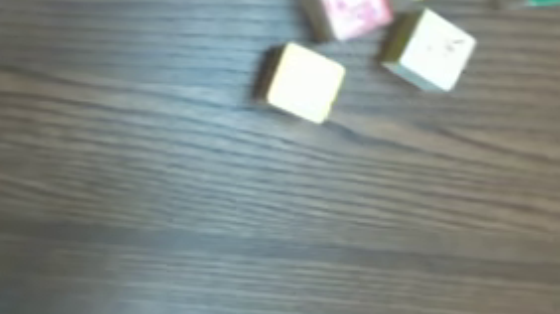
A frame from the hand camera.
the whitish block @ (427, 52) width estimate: 0.038 m.
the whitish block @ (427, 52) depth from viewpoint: 0.318 m.
